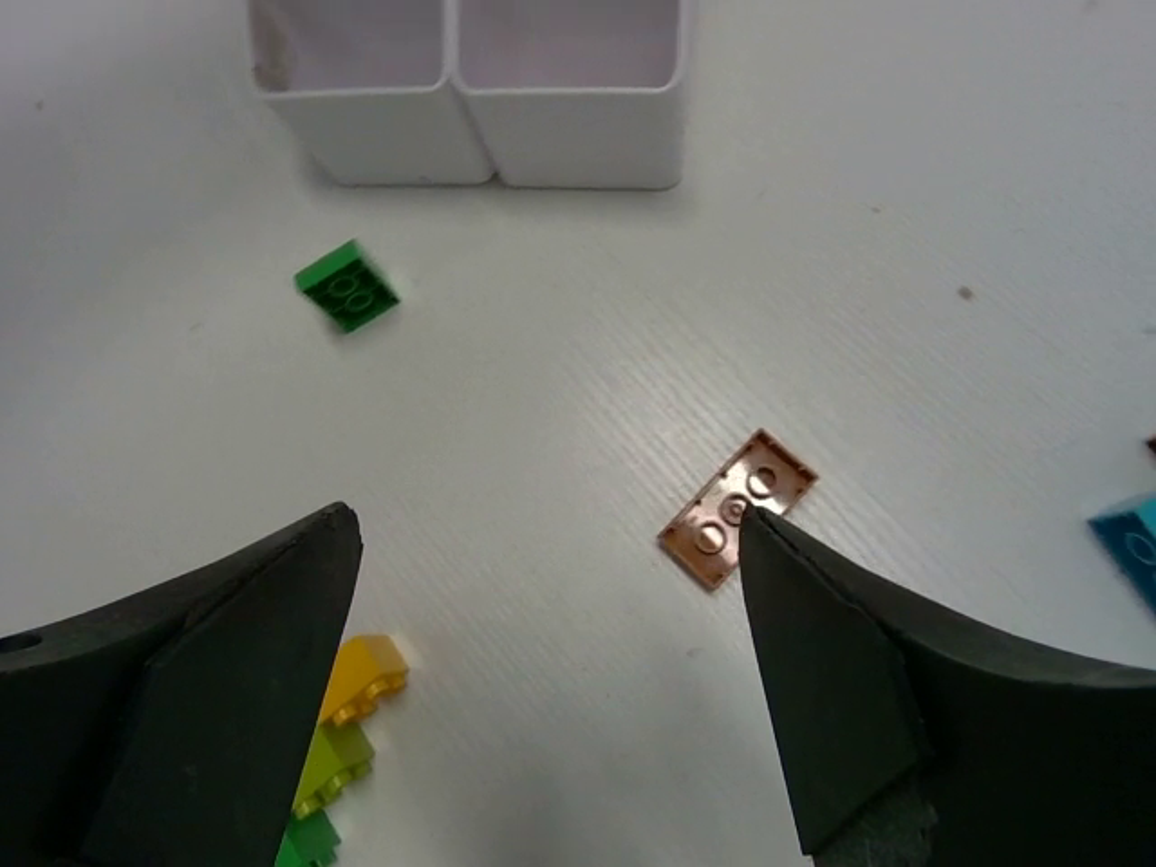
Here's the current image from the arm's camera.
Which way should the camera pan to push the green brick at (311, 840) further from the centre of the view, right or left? Right.
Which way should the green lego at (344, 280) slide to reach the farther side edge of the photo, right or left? Right.
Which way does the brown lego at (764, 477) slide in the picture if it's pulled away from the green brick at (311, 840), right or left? Right.
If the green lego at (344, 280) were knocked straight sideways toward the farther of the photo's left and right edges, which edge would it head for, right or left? Right.
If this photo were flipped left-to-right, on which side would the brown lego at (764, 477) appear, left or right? Left.
